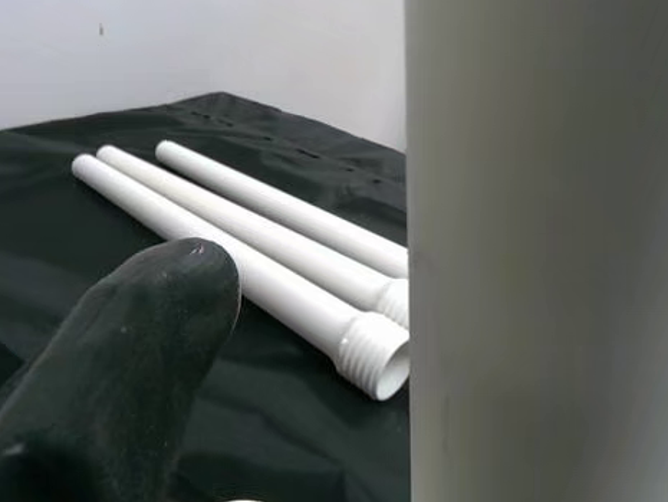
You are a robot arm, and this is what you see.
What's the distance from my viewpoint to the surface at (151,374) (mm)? approx. 68 mm
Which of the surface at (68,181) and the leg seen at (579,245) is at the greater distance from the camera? the surface at (68,181)
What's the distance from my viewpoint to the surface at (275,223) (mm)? approx. 459 mm
